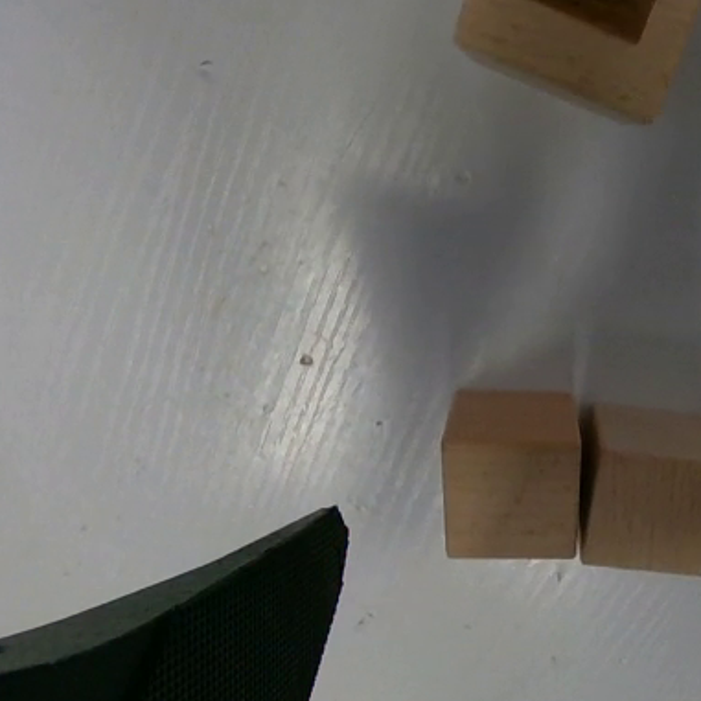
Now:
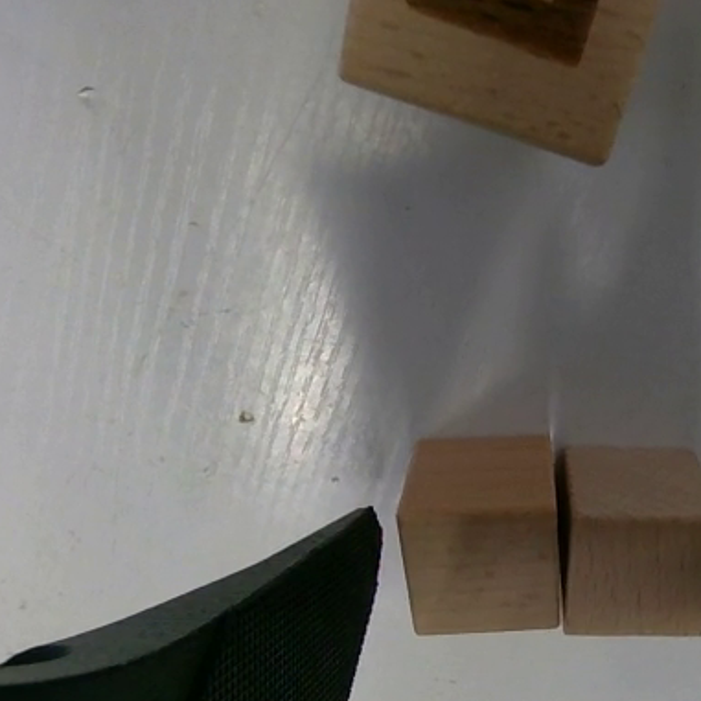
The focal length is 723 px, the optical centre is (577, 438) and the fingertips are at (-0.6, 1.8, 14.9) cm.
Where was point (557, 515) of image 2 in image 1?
[582, 452]
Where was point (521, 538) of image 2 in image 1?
[548, 469]
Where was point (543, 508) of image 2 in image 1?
[570, 443]
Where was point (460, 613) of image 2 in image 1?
[488, 538]
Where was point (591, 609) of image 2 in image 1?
[608, 540]
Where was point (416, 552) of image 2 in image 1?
[455, 476]
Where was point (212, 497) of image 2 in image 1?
[267, 433]
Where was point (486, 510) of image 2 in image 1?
[519, 442]
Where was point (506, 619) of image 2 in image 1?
[529, 547]
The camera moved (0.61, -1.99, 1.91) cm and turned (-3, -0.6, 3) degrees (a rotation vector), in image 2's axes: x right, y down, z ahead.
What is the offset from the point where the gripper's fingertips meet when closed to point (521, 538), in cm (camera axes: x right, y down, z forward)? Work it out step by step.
Match in image 1: (548, 469)
Lens distortion: small
With the camera's turn undone = (548, 469) rotated by (3, 0.6, -3) degrees = (556, 432)
Parallax in y = 432 − 538 = -106 px
Pixels from centre = 432 − 438 = -6 px
Depth = (focal length × move down − pixels from centre × move ahead) / parallax = (723 × (-1.99) − (-6) × 1.91) / (-106) = (-1438.77 − (-11.46)) / (-106) = -1427.31 / (-106) = 13.5 cm
Right of the camera = (x − centre x) × depth / focal length = (521 − 577) × 13.5 / 723 = -1.0 cm
Down from the camera = (y − centre y) × depth / focal length = (538 − 438) × 13.5 / 723 = 1.9 cm
Offset = (right, down, depth) − fingertips = (-1.0, 1.9, 13.5) − (-0.6, 1.8, 14.9) = (-0.4, 0.1, -1.4) cm
Would the fingertips close on that exact spot? maybe
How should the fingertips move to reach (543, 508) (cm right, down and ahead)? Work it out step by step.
Match in image 1: (570, 443)
Lens distortion: small
With the camera's turn undone = (570, 443) rotated by (3, 0.6, -3) degrees = (577, 405)
Parallax in y = 405 − 508 = -103 px
Pixels from centre = 405 − 438 = -33 px
Depth = (focal length × move down − pixels from centre × move ahead) / parallax = (723 × (-1.99) − (-33) × 1.91) / (-103) = (-1438.77 − (-63.03)) / (-103) = -1375.74 / (-103) = 13.4 cm
Right of the camera = (x − centre x) × depth / focal length = (543 − 577) × 13.4 / 723 = -0.6 cm
Down from the camera = (y − centre y) × depth / focal length = (508 − 438) × 13.4 / 723 = 1.3 cm
Offset = (right, down, depth) − fingertips = (-0.6, 1.3, 13.4) − (-0.6, 1.8, 14.9) = (0.0, -0.5, -1.5) cm
Would the fingertips close on that exact spot? maybe
